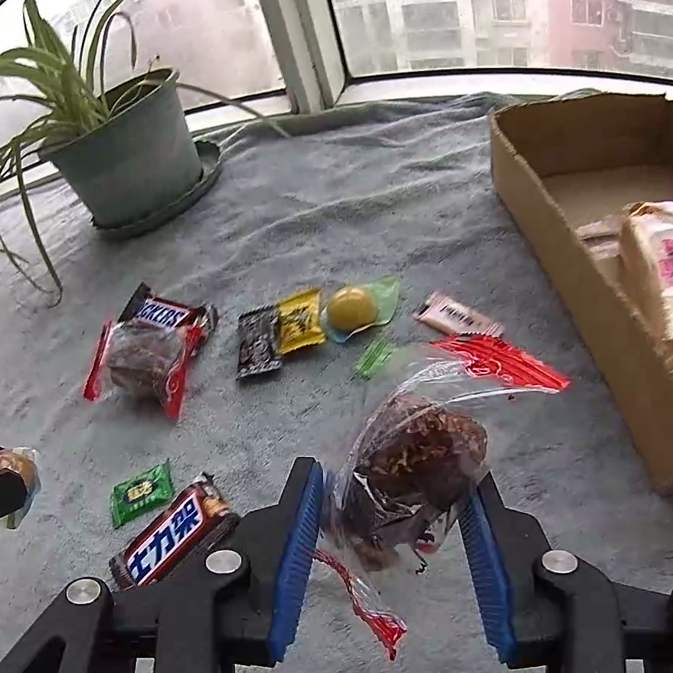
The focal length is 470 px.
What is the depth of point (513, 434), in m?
0.21
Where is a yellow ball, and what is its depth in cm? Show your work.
Pixel: (350, 309)
Endpoints: (327, 317), (373, 299)
Size in pixels = √((373 − 327)² + (317 − 299)²) = 49 px
Actual size ≈ 2.7 cm
Depth = focal length × actual size ÷ size in pixels = 470 × 2.7 ÷ 49 = 25.9 cm
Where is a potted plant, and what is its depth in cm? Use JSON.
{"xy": [124, 147], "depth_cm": 31.3}
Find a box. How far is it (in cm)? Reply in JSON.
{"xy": [575, 161], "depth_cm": 30.9}
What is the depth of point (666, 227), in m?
0.22
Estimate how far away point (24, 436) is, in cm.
26.1
